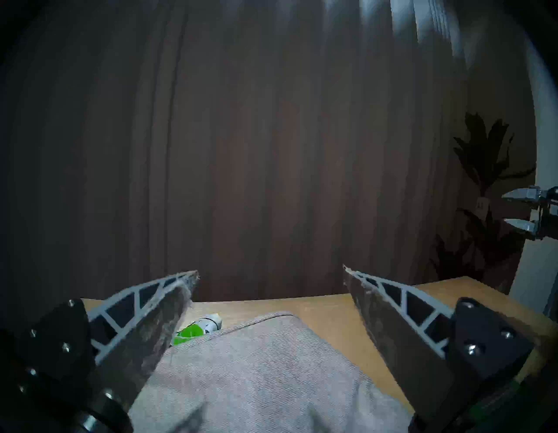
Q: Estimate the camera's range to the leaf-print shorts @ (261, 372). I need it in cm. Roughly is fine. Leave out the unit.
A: 19
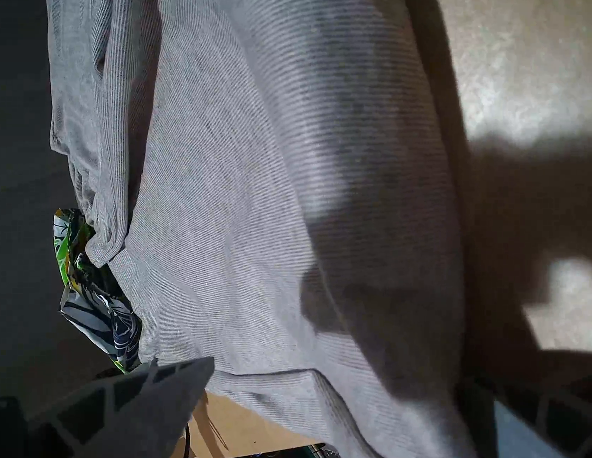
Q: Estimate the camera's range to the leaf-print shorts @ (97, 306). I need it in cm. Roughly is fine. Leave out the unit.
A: 43
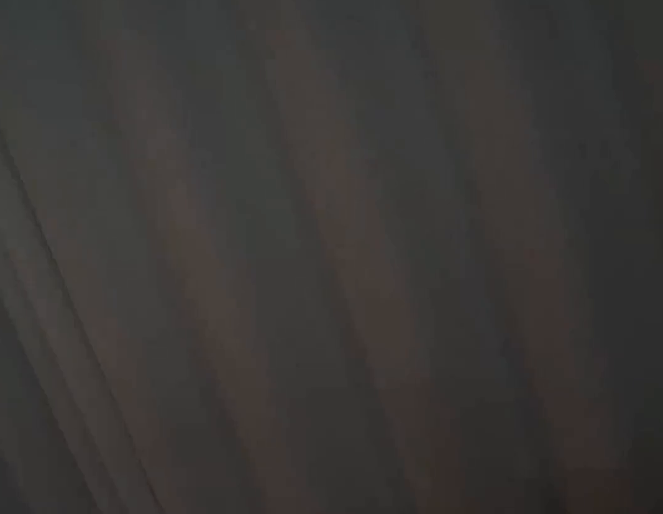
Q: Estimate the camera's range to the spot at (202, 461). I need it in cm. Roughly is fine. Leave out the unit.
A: 103
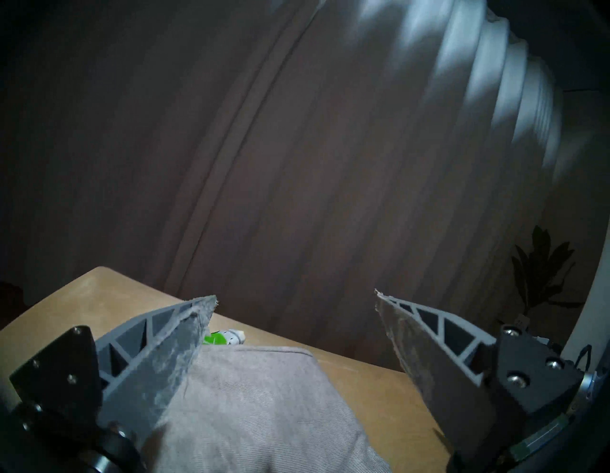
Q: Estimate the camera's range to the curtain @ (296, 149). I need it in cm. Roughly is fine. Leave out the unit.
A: 95
